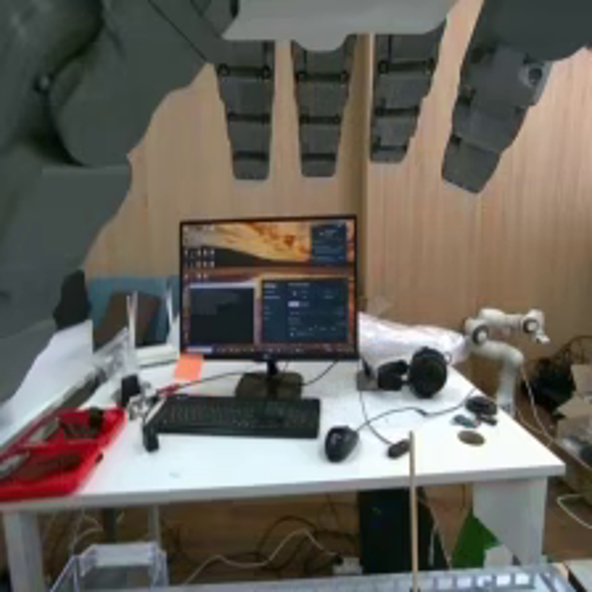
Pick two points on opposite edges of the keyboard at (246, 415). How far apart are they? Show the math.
Real size ~ 41.9 cm
Opposite edges: (157, 413), (318, 418)
Size in pixels = sqrt((318 - 157)**2 + (418 - 413)**2) = 161 px
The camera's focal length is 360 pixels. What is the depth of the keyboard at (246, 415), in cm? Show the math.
Depth = focal length * real size / size in pixels = 360 * 41.9 / 161 = 93.7 cm
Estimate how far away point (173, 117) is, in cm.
255.8
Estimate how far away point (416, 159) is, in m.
2.43
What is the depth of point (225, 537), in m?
1.63
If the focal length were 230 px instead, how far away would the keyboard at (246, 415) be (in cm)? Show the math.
Depth = focal length * real size / size in pixels = 230 * 41.9 / 161 = 59.9 cm
